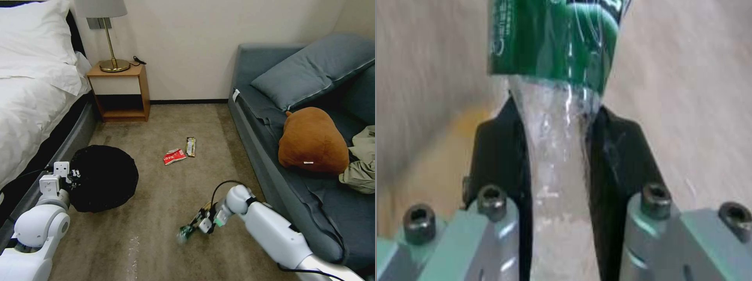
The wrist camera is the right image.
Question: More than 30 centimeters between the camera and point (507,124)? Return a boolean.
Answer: False

